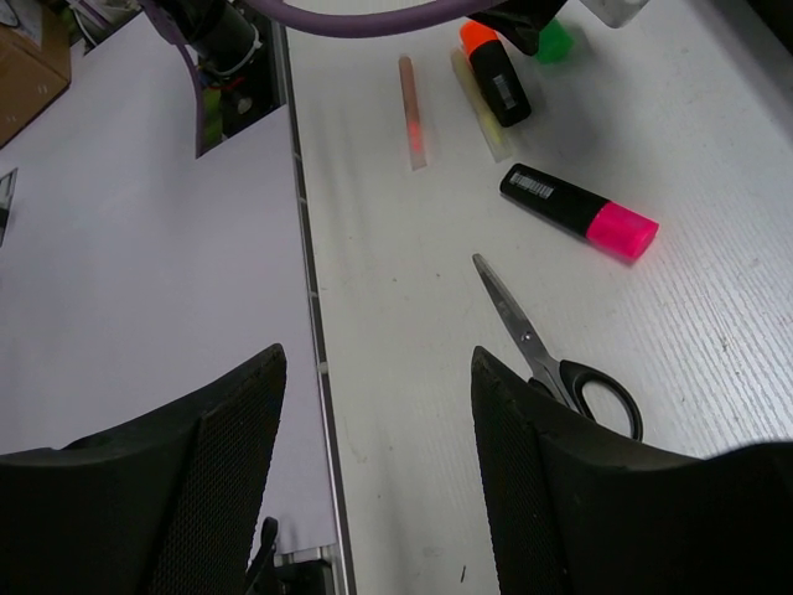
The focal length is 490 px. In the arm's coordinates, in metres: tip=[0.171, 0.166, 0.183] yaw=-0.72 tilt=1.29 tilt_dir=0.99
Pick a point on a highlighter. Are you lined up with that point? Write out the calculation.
Highlighter: pixel (617, 229)
Going straight down, the gripper lands at: (508, 427)
Gap right in the picture ~ 0.079 m
Gap up in the picture ~ 0.109 m
Picture right, in the arm's axes = (cos(yaw), sin(yaw)) = (cos(-0.72), sin(-0.72)) = (0.752, -0.659)
Picture up, in the arm's axes = (-sin(yaw), cos(yaw)) = (0.659, 0.752)
Move = gap right * picture right + gap up * picture up = 0.079 * (0.752, -0.659) + 0.109 * (0.659, 0.752) = (0.131, 0.030) m
New position = tip + move = (0.171, 0.166) + (0.131, 0.030) = (0.302, 0.196) m
Length of the move = sqrt(0.131**2 + 0.030**2) = 0.134 m
Lined up (within 0.02 m)? 0.134 >= 0.02, so no
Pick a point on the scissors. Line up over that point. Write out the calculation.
Scissors: pixel (563, 378)
Going straight down, the gripper lands at: (508, 427)
Gap right in the picture ~ 0.036 m
Gap up in the picture ~ 0.025 m
Picture right, in the arm's axes = (cos(yaw), sin(yaw)) = (cos(-0.72), sin(-0.72)) = (0.752, -0.659)
Picture up, in the arm's axes = (-sin(yaw), cos(yaw)) = (0.659, 0.752)
Move = gap right * picture right + gap up * picture up = 0.036 * (0.752, -0.659) + 0.025 * (0.659, 0.752) = (0.044, -0.005) m
New position = tip + move = (0.171, 0.166) + (0.044, -0.005) = (0.215, 0.161) m
Length of the move = sqrt(0.044**2 + (-0.005)**2) = 0.044 m
Lined up already (within 0.02 m)? 0.044 >= 0.02, so no
